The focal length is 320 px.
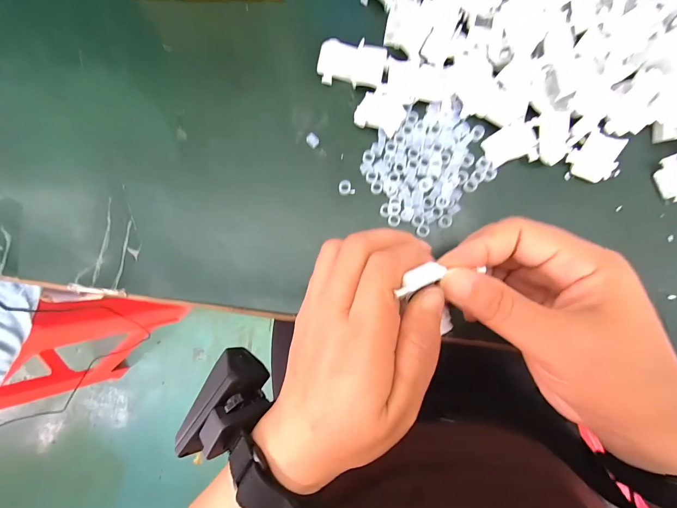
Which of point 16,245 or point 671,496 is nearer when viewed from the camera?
point 671,496

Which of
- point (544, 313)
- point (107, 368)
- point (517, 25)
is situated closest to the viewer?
point (544, 313)

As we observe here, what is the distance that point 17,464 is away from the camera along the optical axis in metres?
1.047

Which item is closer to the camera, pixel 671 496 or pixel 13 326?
pixel 671 496

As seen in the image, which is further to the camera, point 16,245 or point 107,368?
point 107,368

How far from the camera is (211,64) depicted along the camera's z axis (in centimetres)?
25.6

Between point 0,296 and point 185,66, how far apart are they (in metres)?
0.489

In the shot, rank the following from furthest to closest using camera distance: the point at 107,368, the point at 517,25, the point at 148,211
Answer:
1. the point at 107,368
2. the point at 148,211
3. the point at 517,25

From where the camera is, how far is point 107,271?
24.5 centimetres

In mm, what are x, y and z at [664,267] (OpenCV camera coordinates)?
(226, 9, 219)

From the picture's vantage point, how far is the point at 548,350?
0.456 ft

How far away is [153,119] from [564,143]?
308 mm

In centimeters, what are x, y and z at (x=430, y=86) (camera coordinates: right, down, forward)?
(6.6, -12.0, 22.8)

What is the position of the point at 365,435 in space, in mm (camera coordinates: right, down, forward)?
(12, 83, 144)

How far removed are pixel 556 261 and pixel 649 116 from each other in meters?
0.152

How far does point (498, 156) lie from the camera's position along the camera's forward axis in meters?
0.227

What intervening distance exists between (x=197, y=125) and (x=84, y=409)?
126.2 cm

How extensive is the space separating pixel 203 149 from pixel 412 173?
164 millimetres

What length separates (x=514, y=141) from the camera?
22.4 cm

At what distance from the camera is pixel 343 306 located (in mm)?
155

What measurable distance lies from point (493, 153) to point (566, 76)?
0.064m

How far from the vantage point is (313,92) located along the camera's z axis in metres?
0.243

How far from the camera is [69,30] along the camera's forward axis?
0.264 metres
